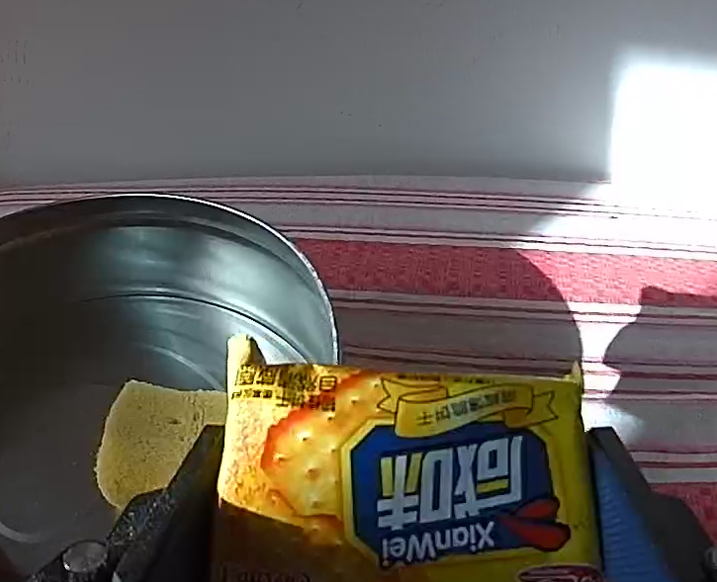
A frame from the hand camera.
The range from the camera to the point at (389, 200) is 419 millimeters.
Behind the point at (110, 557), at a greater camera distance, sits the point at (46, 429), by 180 millimeters.
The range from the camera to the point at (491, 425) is 104 millimeters.
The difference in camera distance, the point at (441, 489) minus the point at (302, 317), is -145 millimeters.
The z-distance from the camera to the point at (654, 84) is 387 millimeters.
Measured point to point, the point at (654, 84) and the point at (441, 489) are 396 millimeters apart.
